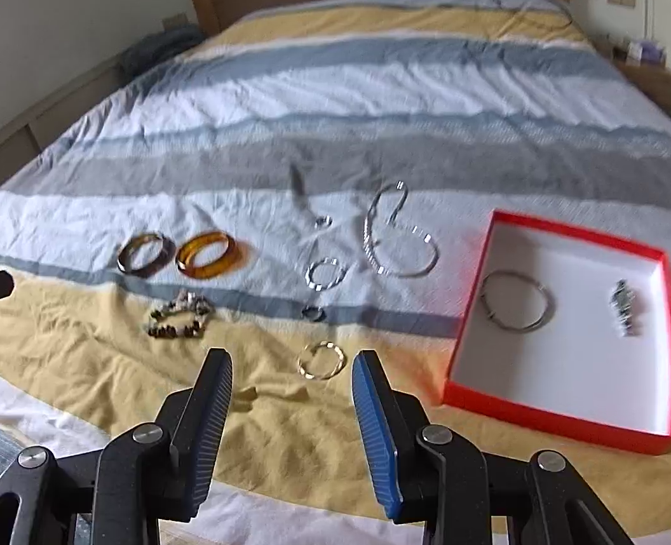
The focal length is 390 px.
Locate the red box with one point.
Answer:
[563,418]

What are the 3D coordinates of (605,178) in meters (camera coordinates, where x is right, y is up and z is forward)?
(0.375, 0.123, 0.434)

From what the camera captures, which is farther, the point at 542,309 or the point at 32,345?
the point at 32,345

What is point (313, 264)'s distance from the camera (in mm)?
412

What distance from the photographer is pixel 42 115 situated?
1.298m

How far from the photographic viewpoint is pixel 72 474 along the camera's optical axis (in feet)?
0.207

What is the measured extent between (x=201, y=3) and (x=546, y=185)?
195.2 cm

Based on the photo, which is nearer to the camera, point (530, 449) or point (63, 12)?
point (530, 449)

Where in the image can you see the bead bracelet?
(182, 316)

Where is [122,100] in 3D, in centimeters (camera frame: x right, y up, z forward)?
(-67.7, 55.7, 104.1)

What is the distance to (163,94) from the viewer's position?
1.043 m

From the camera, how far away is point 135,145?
30.00 inches

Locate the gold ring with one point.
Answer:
(321,361)

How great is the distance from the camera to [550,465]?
72 mm

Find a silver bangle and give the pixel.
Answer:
(516, 300)

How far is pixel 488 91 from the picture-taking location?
2.262 feet

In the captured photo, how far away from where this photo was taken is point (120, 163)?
0.703 metres

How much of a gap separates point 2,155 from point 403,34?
1.654 meters

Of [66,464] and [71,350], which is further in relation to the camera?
[71,350]

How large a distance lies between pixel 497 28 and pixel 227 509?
1.469 meters

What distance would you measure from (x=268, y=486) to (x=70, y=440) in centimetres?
19.6
